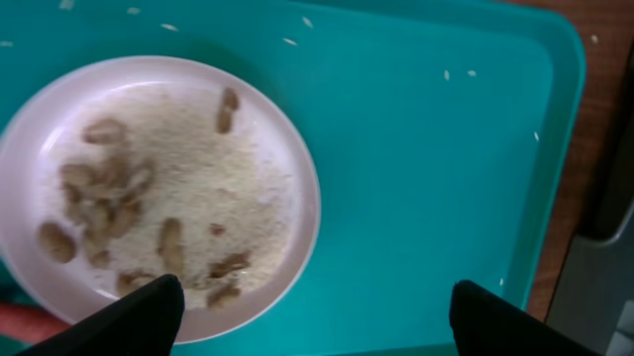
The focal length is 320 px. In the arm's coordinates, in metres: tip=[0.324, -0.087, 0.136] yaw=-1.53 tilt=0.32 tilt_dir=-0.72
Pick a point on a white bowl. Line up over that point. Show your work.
White bowl: at (66, 297)
Going straight down, the gripper lands at: (273, 185)
Gap right in the image ≈ -0.132 m
Gap up in the image ≈ -0.064 m
Image right, in the arm's axes = (cos(yaw), sin(yaw)) = (cos(-1.53), sin(-1.53)) = (0.041, -0.999)
Image up, in the arm's axes = (-sin(yaw), cos(yaw)) = (0.999, 0.041)
Move = gap right × image right + gap up × image up = -0.132 × (0.041, -0.999) + (-0.064) × (0.999, 0.041) = (-0.069, 0.129) m
Target = tip + move = (0.324, -0.087) + (-0.069, 0.129) = (0.255, 0.042) m
Length of the move = √((-0.069)² + 0.129²) = 0.146 m
Lined up before the move (within 0.02 m)? 0.146 ≥ 0.02, so no
